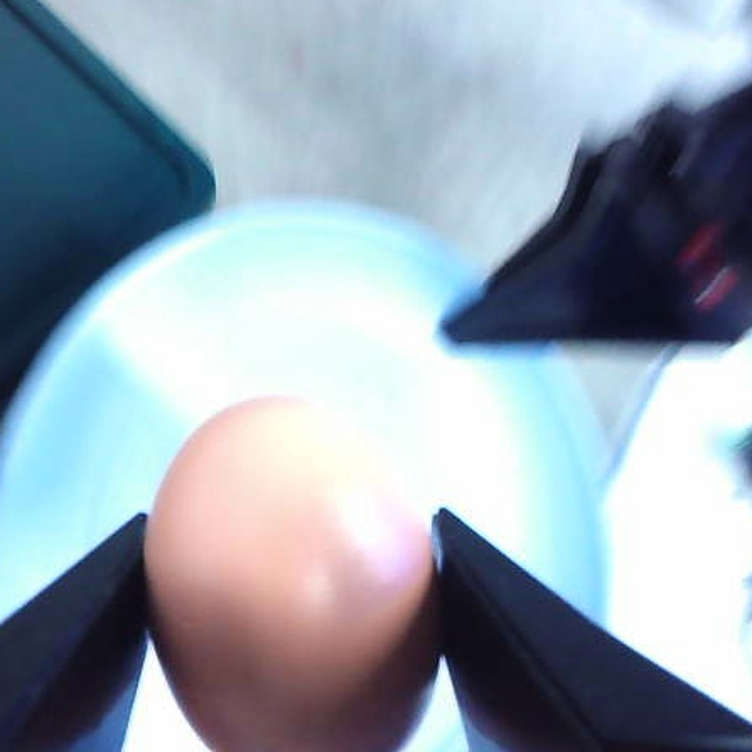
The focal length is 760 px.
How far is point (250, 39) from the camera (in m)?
0.389
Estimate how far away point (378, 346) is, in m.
0.304
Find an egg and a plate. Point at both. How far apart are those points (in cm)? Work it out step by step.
Egg: at (289, 557), depth ≈ 9.6 cm
Plate: at (307, 297), depth ≈ 30.1 cm
Difference in the image plane ≈ 4.6 cm
Depth difference = 30.1 - 9.6 = 20.5 cm
Distance = √(difference in the image plane² + depth difference²) = √(4.6² + 20.5²) = 21.0 cm
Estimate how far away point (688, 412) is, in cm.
39.5
